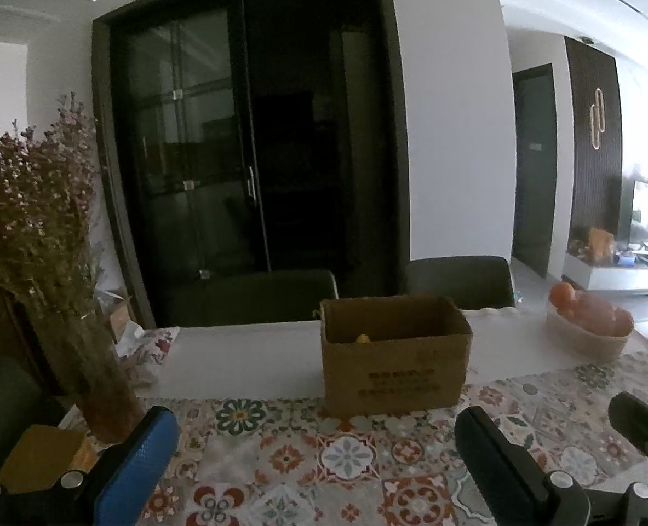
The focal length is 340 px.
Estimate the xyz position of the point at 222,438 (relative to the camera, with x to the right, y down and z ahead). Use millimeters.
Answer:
(-167, 283, 478)

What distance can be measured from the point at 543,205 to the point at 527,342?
9.115ft

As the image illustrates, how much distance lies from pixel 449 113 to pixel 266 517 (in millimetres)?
1651

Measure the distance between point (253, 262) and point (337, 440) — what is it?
1.42 metres

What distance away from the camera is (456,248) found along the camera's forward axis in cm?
164.6

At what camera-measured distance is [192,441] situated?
0.47m

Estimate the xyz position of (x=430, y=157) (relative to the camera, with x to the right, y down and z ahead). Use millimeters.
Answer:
(498, -512, 1492)

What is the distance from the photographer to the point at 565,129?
2.20 metres

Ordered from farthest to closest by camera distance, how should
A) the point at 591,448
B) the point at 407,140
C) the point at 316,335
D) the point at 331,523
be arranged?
the point at 407,140 > the point at 316,335 > the point at 591,448 > the point at 331,523

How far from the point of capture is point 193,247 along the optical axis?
5.815 feet

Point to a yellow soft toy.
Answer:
(362,339)

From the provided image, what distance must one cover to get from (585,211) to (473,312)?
97.33 inches

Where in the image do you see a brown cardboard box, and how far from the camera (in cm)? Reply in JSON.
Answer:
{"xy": [394, 358], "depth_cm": 47.4}

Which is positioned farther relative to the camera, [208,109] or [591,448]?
[208,109]

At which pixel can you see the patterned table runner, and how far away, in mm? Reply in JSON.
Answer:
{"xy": [320, 467], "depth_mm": 419}

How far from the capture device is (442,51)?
1312mm

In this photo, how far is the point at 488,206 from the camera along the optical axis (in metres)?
1.57

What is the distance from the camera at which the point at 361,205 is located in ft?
5.84

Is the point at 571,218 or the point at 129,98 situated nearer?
the point at 129,98

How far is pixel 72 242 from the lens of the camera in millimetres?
392
